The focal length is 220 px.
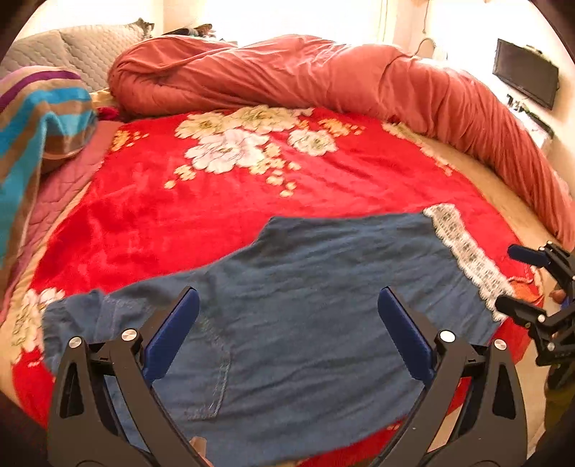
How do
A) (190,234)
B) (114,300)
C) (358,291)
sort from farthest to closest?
(190,234)
(358,291)
(114,300)

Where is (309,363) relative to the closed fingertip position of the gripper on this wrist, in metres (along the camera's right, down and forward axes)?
(0.018, 0.072, 0.021)

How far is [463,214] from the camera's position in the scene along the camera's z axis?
31.3cm

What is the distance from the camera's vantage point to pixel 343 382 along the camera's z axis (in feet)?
0.453

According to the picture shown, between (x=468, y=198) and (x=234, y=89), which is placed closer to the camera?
(x=468, y=198)

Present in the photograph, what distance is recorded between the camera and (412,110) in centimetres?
57.5

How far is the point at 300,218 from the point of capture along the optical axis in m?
0.253

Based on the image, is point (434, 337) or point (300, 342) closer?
point (434, 337)

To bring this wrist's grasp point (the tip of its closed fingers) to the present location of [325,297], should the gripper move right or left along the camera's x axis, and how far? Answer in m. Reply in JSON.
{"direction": "right", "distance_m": 0.035}

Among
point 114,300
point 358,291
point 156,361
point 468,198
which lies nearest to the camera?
point 156,361

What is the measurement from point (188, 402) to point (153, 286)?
0.108 metres

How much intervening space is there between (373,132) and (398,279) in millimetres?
456

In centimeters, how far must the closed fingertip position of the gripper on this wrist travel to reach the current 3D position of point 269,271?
8.1

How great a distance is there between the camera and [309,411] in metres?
0.123

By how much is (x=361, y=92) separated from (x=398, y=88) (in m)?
0.161

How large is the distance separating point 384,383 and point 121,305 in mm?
233

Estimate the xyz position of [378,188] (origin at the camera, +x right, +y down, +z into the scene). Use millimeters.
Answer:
(156, -69, 351)

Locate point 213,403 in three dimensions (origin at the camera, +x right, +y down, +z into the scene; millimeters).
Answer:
(-55, 132, 120)

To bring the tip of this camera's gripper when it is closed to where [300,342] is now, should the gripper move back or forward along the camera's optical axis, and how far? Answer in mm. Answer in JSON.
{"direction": "forward", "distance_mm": 33}

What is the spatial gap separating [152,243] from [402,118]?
0.755 m

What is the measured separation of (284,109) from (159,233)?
1.581 ft

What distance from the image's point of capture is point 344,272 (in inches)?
8.44

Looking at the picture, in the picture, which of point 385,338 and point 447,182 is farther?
point 447,182

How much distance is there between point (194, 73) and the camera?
0.499 meters

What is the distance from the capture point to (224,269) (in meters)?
0.202

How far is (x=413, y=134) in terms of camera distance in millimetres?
566

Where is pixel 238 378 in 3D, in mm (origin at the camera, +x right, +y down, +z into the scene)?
(-37, 115, 139)
